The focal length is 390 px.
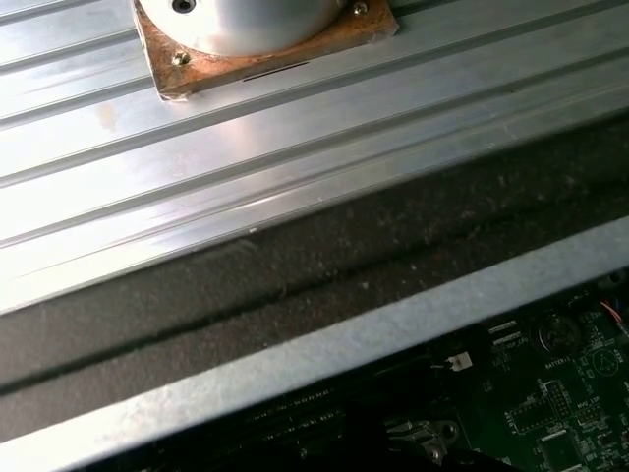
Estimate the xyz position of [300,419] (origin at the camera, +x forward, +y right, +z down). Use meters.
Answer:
(0.177, -0.007, 0.082)

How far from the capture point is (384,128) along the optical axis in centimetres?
24.1

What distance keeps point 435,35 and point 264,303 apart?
27.1cm

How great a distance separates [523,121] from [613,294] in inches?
4.50

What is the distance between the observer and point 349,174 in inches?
9.21

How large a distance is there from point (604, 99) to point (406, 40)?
13.3 centimetres

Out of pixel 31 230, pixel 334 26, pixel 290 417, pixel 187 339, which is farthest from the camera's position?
pixel 334 26

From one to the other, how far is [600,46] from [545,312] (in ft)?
0.638

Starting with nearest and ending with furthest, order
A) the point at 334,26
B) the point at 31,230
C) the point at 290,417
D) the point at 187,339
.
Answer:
the point at 187,339 < the point at 290,417 < the point at 31,230 < the point at 334,26

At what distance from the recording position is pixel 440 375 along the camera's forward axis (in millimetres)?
183

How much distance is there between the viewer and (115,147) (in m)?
0.238

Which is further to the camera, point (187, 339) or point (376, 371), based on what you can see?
point (376, 371)

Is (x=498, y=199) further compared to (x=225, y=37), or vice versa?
(x=225, y=37)

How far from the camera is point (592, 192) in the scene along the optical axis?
0.048 meters

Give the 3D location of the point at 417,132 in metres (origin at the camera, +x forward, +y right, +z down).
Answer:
(0.240, 0.063, -0.067)

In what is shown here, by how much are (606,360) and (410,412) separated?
101 mm

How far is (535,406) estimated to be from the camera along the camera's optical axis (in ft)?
0.595

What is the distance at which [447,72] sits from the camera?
0.251 m

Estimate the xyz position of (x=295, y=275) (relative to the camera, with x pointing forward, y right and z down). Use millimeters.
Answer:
(44, -2, 4)

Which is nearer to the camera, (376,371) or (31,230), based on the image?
(376,371)

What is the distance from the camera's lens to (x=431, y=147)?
23.8cm

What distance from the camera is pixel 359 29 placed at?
24.9 cm

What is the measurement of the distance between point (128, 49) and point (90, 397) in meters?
0.277
